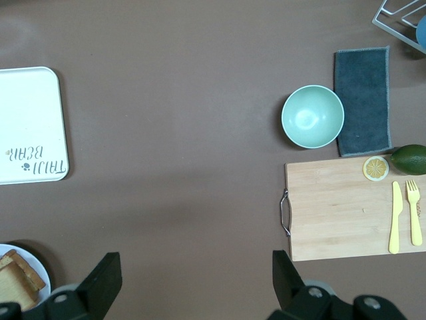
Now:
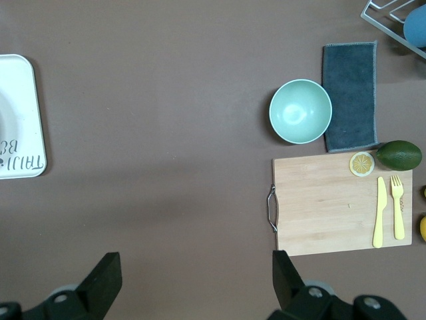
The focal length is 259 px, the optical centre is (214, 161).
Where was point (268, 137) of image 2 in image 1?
[281, 142]
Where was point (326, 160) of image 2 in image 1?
[339, 164]
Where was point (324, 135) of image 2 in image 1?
[337, 139]
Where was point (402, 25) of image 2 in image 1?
[414, 29]
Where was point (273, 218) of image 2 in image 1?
[286, 222]
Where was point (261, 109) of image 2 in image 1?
[274, 115]
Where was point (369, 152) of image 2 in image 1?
[383, 156]
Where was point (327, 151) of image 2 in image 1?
[340, 156]
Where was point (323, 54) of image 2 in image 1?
[334, 60]
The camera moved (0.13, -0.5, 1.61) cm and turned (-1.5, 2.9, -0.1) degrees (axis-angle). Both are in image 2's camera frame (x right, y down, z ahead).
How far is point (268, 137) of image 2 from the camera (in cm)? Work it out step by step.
In image 1: (281, 142)
Lens distortion: small
Without the rotation = (281, 142) rotated by (1.5, -2.9, 0.1) degrees = (267, 136)
Parallax in x = 267 - 268 = -1 px, too small to triangulate
Estimated depth ~ 59.1 cm
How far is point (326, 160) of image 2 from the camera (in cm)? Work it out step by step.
In image 1: (339, 164)
Lens distortion: small
Without the rotation = (339, 164) rotated by (1.5, -2.9, 0.1) degrees = (323, 157)
Parallax in x = 323 - 326 = -3 px, too small to triangulate
Estimated depth ~ 59.0 cm
